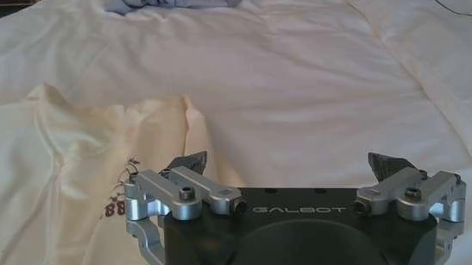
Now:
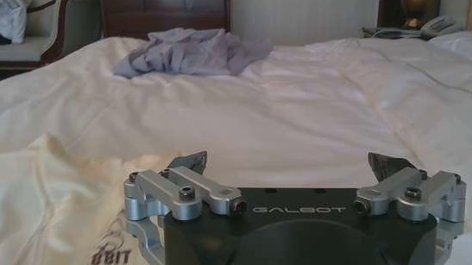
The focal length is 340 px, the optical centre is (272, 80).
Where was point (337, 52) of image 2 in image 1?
out of view
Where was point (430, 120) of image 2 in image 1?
[437, 51]
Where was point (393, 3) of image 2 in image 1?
out of view
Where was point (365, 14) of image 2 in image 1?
out of view
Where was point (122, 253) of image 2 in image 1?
hidden
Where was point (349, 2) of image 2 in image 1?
out of view
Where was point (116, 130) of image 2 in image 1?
[116, 73]
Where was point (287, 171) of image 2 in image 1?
[292, 109]
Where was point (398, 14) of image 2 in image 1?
out of view
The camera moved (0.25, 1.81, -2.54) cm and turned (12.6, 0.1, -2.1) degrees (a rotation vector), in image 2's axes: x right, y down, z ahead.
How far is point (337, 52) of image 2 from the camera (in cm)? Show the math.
Same point in image 1: out of view, so can't triangulate
Depth by eye ≈ 135.3 cm
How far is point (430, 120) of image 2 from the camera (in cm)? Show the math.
Same point in image 1: (437, 51)
Lens distortion: small
Corrected for the turn = (437, 51) rotated by (-12.6, -0.1, 2.1) degrees = (437, 132)
Parallax in y = 132 − 120 = 12 px
Pixels from centre = 132 − 80 = 52 px
Depth = (focal length × move down − pixels from centre × move ahead) ÷ parallax = (340 × 1.81 − 52 × (-2.54)) ÷ 12 = (615.4 − (-132.08)) ÷ 12 = 747.48 ÷ 12 = 62.3 cm
